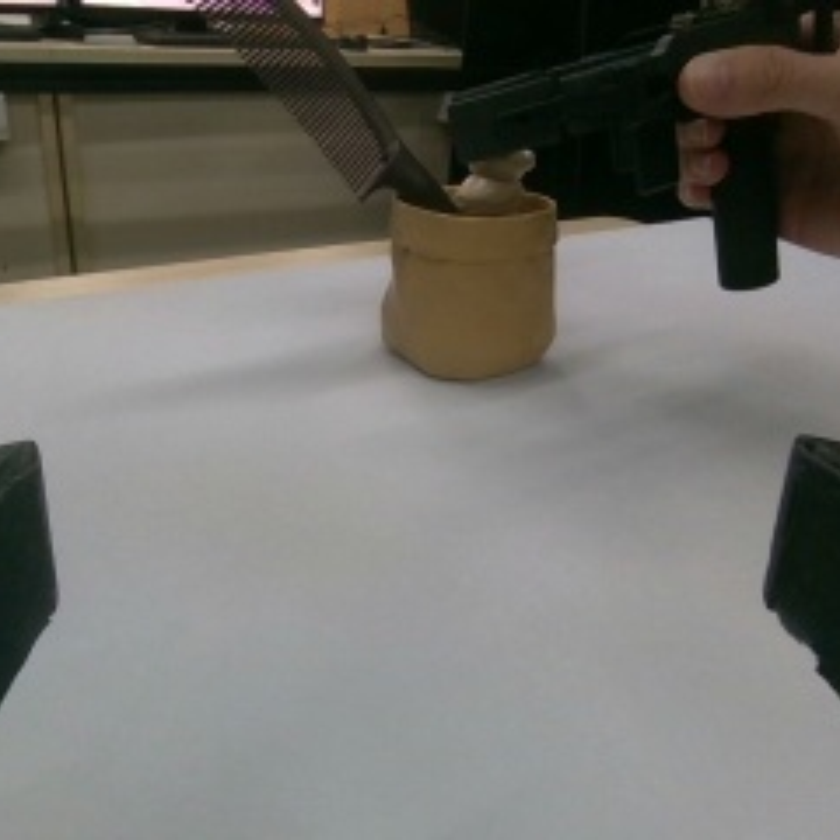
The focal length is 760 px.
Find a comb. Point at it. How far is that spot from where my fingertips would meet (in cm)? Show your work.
Where the fingertips would meet: at (398, 471), depth ~ 11.4 cm
Comb: at (327, 96), depth ~ 32.2 cm
Forward = object depth - fingertip depth = 32.2 - 11.4 = 20.8 cm
Right of the fingertips ~ -1.2 cm
Down from the fingertips ~ -14.5 cm
Total distance = sqrt(forward**2 + right**2 + down**2) = sqrt(20.8**2 + (-1.2)**2 + (-14.5)**2) = 25.4 cm
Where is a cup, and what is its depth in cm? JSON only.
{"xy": [474, 281], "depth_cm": 33.5}
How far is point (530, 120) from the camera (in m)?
0.295
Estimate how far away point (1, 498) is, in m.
0.082
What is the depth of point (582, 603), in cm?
22.8
